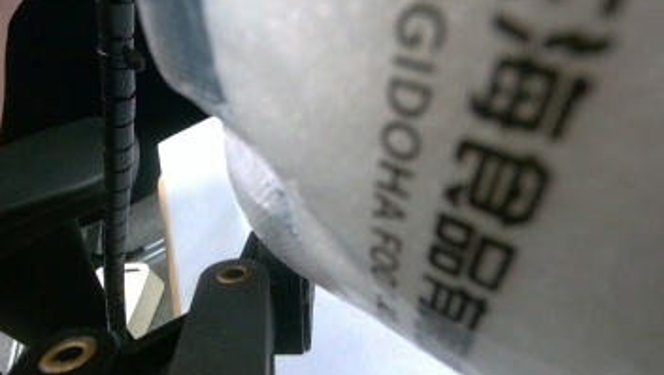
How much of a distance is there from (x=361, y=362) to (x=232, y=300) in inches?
5.61

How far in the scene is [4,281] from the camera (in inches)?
10.34

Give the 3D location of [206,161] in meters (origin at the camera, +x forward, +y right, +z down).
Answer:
(0.357, -0.109, -0.023)

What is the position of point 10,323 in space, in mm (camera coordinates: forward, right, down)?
(283, -222, 94)

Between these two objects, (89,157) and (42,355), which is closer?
(42,355)

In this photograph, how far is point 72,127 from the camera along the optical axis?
0.914 feet

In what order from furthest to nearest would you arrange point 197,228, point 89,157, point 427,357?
1. point 197,228
2. point 89,157
3. point 427,357

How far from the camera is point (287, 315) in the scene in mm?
94

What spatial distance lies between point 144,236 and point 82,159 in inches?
43.16

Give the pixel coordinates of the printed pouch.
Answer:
[506,151]

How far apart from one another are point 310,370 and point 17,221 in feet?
0.61

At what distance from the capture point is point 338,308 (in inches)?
8.81

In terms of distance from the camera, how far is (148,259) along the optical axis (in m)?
1.20

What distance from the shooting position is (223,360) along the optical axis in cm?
6.4

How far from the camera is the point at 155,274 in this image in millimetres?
1147

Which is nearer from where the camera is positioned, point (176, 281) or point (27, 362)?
point (27, 362)

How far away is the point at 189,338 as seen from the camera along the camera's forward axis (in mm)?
69

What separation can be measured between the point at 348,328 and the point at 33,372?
0.542ft
